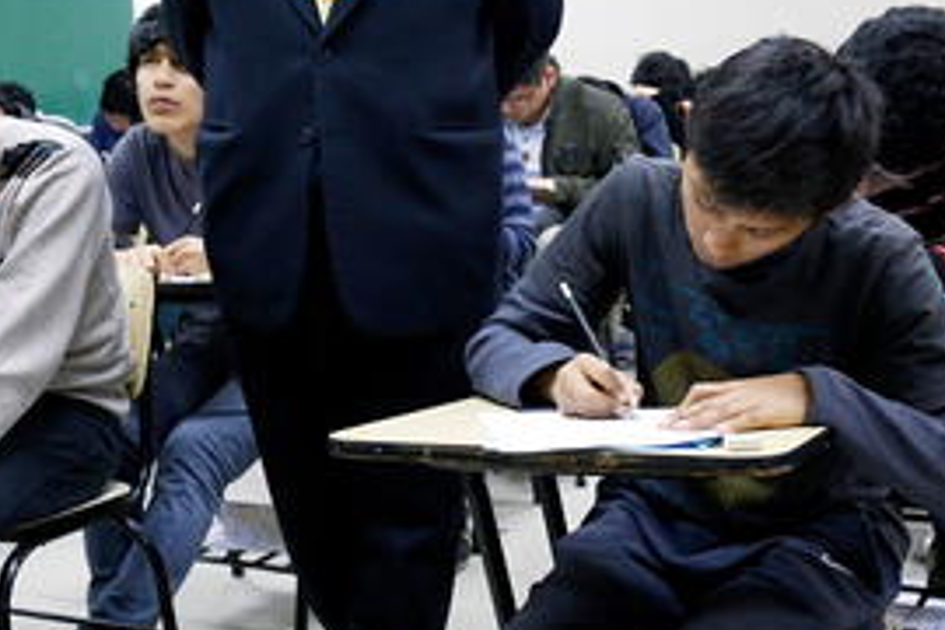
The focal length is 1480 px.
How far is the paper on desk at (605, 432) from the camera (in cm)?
131.1
